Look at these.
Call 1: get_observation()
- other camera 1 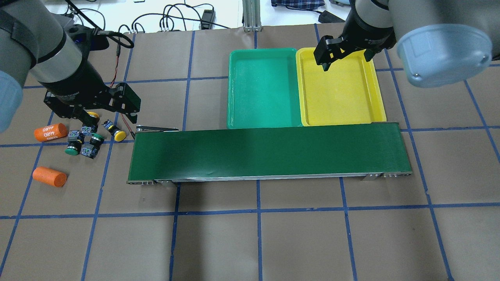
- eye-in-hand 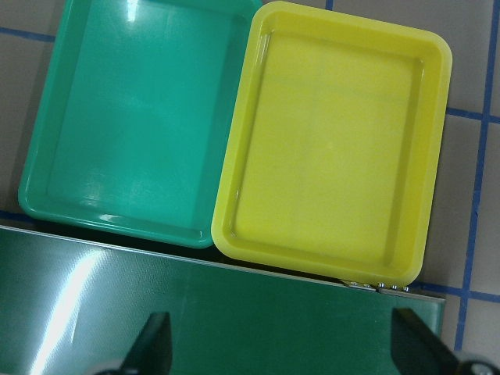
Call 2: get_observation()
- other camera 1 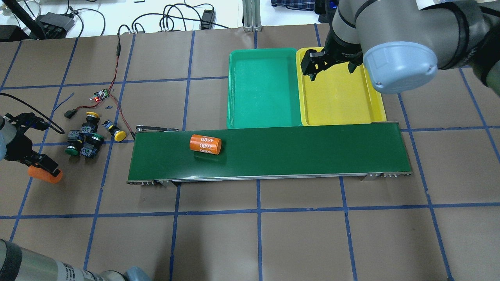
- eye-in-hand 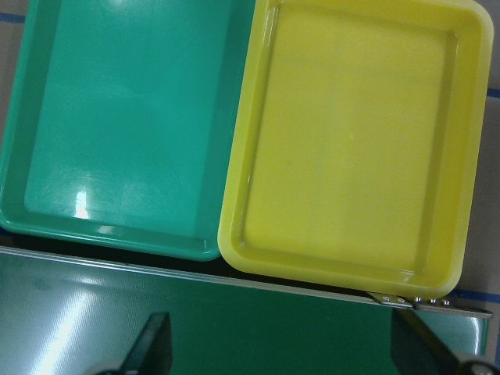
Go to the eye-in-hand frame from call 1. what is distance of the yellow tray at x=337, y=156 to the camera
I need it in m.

Approximately 0.477 meters.

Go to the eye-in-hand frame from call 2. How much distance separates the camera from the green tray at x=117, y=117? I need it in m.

The green tray at x=117, y=117 sits about 0.404 meters away.

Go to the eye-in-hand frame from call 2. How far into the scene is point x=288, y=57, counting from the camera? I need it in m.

Around 0.411 meters.

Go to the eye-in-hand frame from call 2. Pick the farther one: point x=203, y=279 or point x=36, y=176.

Point x=36, y=176 is farther.

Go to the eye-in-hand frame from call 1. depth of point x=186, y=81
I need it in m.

It's roughly 0.479 meters from the lens.

